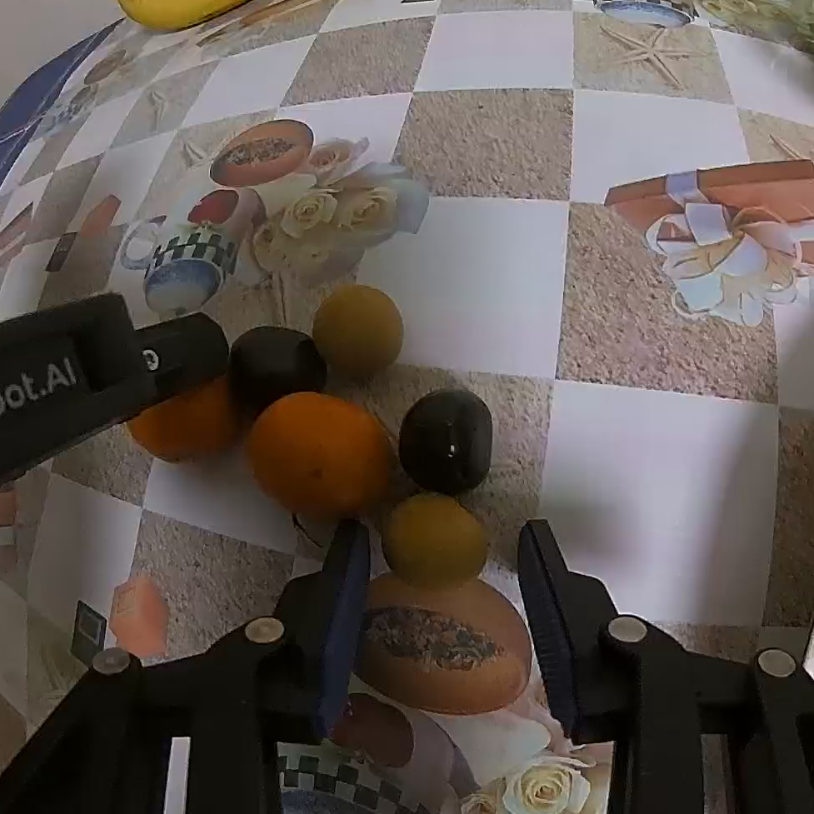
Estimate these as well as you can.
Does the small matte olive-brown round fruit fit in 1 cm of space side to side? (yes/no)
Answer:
no
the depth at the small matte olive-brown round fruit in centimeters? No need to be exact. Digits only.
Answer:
11
